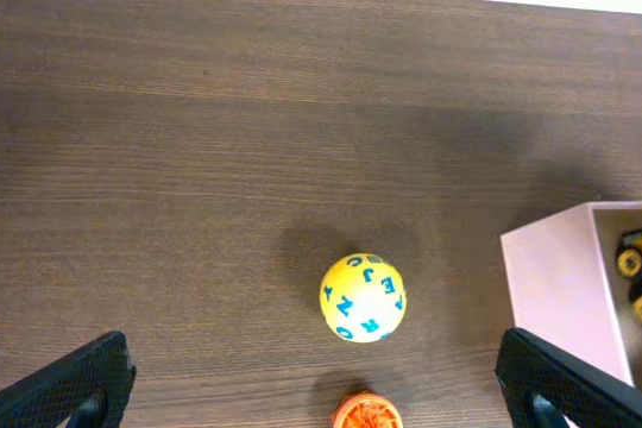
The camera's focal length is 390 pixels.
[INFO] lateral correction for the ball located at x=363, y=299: right
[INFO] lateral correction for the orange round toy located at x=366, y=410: right
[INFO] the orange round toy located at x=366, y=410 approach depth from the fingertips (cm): 12
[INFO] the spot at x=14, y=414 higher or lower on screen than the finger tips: lower
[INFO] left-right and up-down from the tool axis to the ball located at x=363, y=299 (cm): 3 to the right; 10 down
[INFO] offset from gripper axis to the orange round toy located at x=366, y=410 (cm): 4 to the right; 19 down
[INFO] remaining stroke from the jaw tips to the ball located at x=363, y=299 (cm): 15
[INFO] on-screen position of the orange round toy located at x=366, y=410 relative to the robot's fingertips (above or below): below
